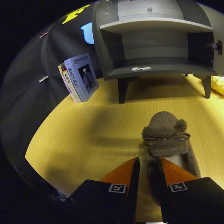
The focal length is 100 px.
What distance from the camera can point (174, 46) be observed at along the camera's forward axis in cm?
34.6

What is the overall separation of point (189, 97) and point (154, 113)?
0.494ft

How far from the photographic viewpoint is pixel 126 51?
1.497 feet

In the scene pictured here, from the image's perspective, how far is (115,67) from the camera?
13.37 inches

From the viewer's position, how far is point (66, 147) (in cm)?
27.9

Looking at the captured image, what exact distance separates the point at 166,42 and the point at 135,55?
0.605 ft

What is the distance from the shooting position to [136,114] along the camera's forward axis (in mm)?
291

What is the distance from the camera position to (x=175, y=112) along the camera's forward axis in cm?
24.4

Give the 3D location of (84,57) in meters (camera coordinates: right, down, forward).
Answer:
(-0.172, -0.313, 0.446)

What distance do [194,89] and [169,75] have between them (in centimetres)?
18.2

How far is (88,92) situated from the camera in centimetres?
50.1

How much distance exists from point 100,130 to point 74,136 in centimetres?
9.4

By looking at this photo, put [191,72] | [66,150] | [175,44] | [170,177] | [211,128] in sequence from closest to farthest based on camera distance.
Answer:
[170,177]
[211,128]
[191,72]
[66,150]
[175,44]

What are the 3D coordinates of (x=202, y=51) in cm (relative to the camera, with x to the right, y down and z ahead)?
(29.7, -27.4, 19.6)

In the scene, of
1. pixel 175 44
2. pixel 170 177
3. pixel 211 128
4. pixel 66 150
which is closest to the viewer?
pixel 170 177

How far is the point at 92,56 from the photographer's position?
60.3 cm

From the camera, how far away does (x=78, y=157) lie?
0.787ft

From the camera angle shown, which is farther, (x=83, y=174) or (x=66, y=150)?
(x=66, y=150)

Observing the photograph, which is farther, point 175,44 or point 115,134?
point 175,44

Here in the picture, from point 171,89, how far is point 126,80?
181 millimetres

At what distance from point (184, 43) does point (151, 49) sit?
0.606 ft

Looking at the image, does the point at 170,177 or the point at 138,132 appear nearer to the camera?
the point at 170,177

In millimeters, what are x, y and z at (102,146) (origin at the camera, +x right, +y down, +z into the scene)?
(-27, 95, 244)
